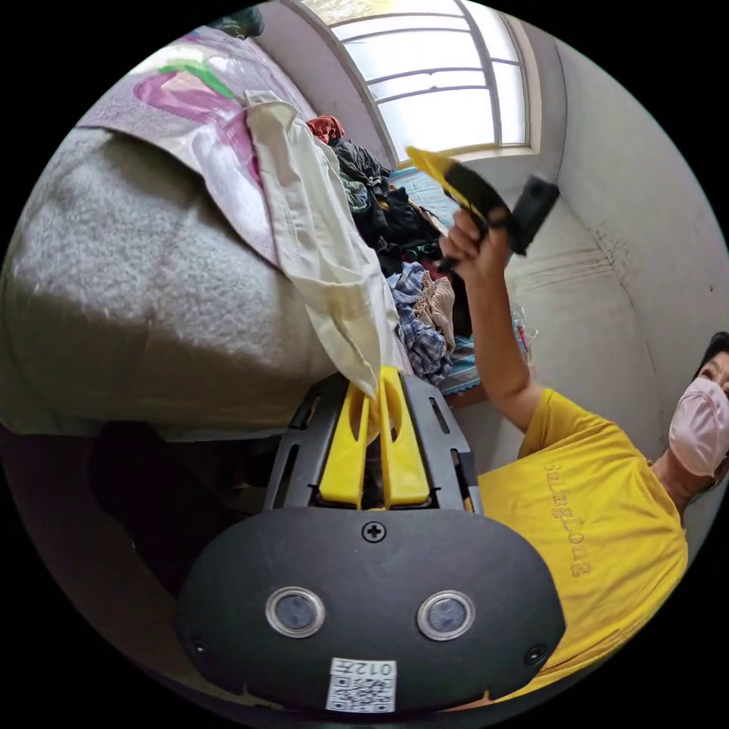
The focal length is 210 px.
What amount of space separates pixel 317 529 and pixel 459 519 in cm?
3.9

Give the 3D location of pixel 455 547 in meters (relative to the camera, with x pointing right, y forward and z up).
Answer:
(0.023, 0.042, -0.046)

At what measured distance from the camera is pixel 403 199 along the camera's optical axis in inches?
40.87

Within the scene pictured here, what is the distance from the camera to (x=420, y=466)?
0.071 m

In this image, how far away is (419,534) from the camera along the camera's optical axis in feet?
0.150

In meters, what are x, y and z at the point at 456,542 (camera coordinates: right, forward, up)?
(0.023, 0.043, -0.045)

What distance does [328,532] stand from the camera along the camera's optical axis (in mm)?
46

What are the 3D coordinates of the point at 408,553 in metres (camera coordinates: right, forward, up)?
(0.010, 0.042, -0.046)

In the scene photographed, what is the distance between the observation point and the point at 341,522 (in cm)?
4.9

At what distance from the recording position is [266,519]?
4.8cm

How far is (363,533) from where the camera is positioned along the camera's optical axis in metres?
0.047

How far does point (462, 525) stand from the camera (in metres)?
0.047

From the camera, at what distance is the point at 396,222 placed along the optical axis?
1020 mm
